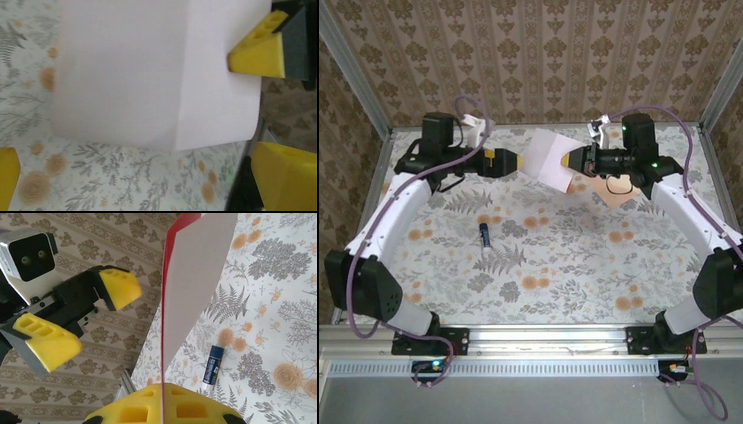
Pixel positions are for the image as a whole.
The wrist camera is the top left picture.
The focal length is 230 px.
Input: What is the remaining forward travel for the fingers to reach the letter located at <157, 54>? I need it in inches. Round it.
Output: 3
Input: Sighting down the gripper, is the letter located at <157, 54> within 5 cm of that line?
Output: yes
